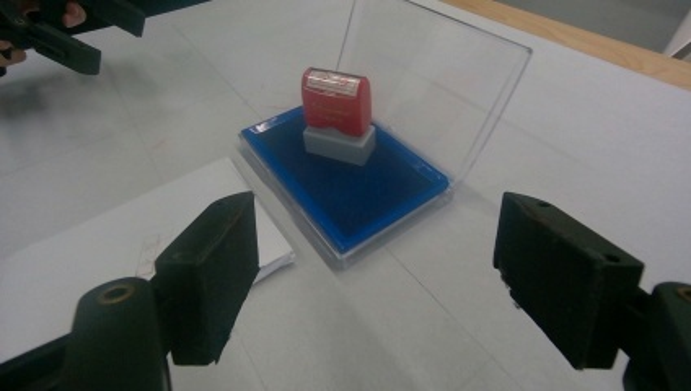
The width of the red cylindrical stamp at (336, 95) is 1.7 inches.
